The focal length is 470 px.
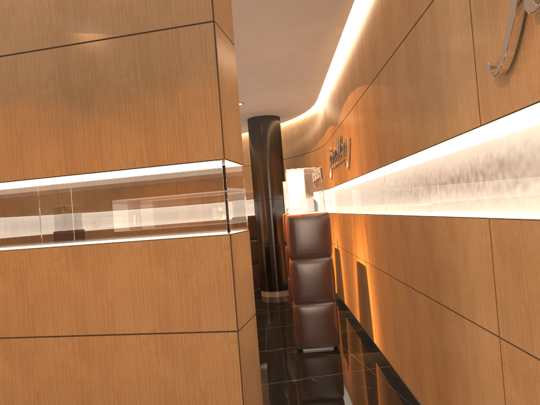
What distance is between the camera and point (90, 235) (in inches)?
105

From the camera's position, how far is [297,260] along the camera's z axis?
16.7 ft

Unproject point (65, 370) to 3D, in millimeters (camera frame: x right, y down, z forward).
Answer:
(-1176, 964, 2683)

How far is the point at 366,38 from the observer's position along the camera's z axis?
413 cm

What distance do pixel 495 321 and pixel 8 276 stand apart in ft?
8.62

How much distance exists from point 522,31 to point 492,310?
45.8 inches

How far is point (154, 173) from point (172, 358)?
3.34 feet

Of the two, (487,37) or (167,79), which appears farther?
(167,79)

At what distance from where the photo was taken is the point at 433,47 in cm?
252

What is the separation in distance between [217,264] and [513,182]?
1467 millimetres

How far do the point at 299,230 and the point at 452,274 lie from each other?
8.73ft

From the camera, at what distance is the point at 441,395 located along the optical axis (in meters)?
2.85

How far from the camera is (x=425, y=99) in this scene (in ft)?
8.90

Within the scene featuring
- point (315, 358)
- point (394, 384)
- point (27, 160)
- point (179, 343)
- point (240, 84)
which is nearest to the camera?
point (179, 343)

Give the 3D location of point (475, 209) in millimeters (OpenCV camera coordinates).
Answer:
(953, 33, 2164)

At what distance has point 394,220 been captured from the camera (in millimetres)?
3647

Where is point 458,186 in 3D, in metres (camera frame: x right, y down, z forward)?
(0.95, -0.08, 2.35)

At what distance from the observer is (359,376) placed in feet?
13.9

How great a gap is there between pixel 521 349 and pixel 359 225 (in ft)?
11.1

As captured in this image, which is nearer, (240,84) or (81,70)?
(81,70)

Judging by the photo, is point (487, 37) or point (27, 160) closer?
point (487, 37)

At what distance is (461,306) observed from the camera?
2425 millimetres

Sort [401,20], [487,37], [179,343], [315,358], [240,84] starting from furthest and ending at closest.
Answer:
[240,84], [315,358], [401,20], [179,343], [487,37]
